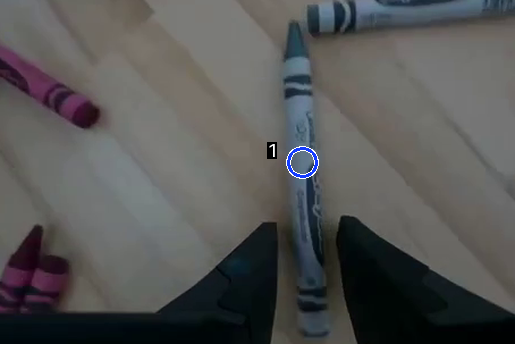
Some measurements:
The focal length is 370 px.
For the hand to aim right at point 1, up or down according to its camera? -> Up
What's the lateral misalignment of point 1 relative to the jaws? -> Left: 2 millimeters
